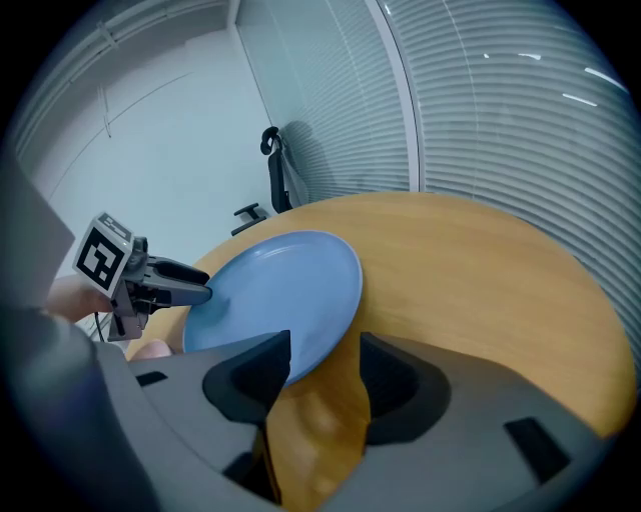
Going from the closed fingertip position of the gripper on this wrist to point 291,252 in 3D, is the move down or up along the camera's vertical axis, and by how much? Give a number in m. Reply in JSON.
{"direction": "up", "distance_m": 0.059}

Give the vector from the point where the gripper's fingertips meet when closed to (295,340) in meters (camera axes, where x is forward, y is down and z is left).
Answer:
(0.021, 0.025, 0.017)

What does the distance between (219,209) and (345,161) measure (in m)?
1.240

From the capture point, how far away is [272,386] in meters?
0.070

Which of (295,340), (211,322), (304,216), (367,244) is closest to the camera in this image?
(295,340)

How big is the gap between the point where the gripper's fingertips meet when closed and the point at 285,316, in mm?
51

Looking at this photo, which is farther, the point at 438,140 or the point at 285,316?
the point at 438,140

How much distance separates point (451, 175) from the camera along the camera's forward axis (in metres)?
0.314

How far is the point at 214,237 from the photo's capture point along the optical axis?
52.69 inches

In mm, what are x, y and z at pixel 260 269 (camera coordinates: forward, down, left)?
(224, 21, 95)

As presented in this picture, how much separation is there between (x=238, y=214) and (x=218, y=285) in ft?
4.478

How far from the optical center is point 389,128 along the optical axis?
0.383m

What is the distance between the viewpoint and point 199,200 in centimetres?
112.4

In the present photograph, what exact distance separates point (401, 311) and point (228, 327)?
19.0 centimetres

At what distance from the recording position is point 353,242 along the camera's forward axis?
0.868 ft

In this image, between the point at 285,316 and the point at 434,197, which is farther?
the point at 434,197

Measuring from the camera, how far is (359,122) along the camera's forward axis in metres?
0.457

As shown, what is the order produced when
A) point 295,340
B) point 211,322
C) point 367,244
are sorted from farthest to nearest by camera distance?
point 367,244
point 211,322
point 295,340

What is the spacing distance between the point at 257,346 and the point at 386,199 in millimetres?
429

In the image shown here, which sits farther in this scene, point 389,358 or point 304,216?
point 304,216

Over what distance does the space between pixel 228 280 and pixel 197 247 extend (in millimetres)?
1535

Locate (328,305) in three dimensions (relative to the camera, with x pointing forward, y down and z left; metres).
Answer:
(0.142, 0.048, -0.005)

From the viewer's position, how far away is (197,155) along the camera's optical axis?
94.0cm

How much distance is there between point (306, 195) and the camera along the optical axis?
49.24 inches

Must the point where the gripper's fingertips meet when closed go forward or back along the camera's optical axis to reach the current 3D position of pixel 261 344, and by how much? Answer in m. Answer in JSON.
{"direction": "back", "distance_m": 0.038}

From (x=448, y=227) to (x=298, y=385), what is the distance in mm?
318

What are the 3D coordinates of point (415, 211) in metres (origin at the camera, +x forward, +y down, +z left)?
(0.293, -0.098, -0.202)
